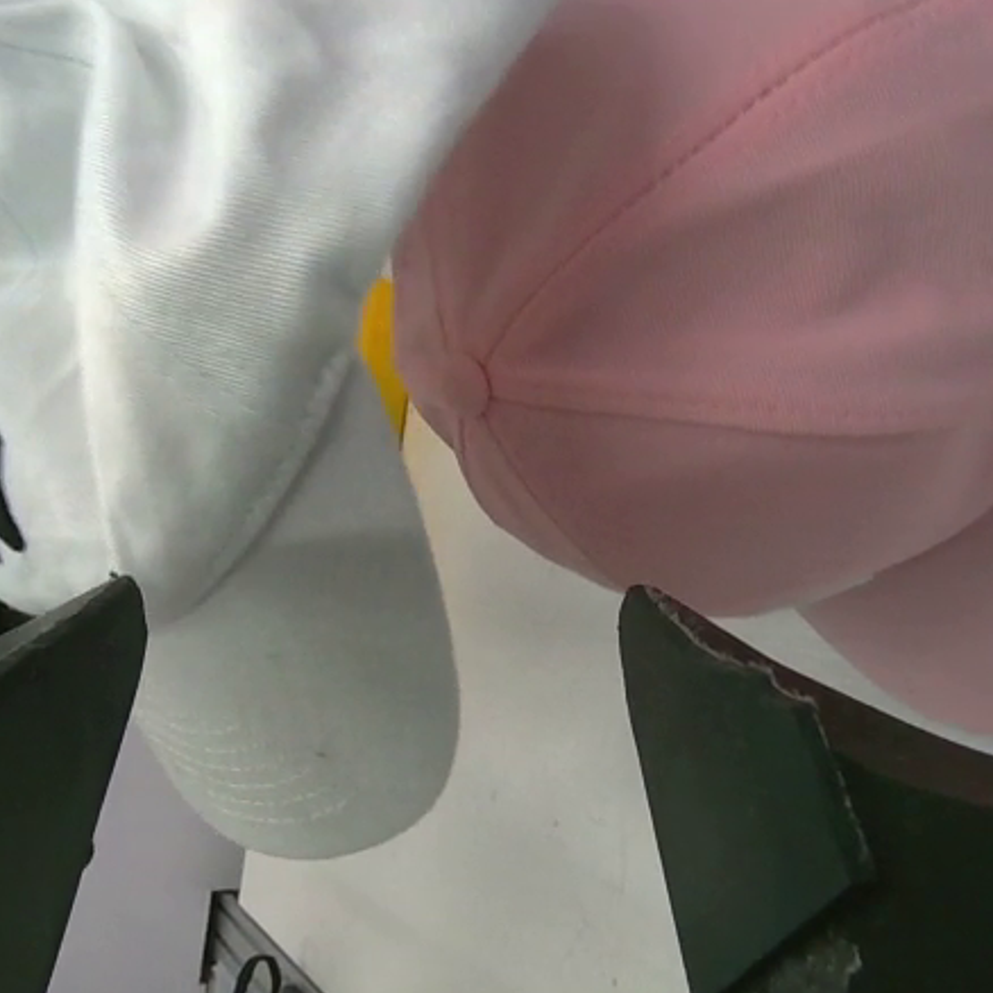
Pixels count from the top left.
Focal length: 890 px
Distance from the fingertips to the white cap seen at 148,241: 2.7 inches.
